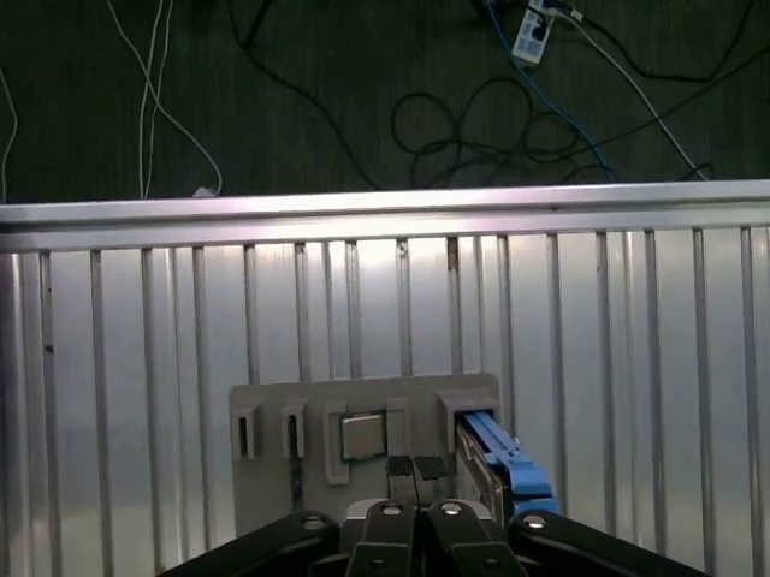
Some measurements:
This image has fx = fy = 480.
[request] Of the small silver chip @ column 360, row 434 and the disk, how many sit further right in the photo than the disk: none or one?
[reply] None
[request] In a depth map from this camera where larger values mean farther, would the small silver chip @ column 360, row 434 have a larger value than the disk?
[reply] Yes
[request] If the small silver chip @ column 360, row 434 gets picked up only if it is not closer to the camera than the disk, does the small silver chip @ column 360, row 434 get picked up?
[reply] Yes
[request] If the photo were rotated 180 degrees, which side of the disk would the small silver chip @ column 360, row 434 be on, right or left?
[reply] Right
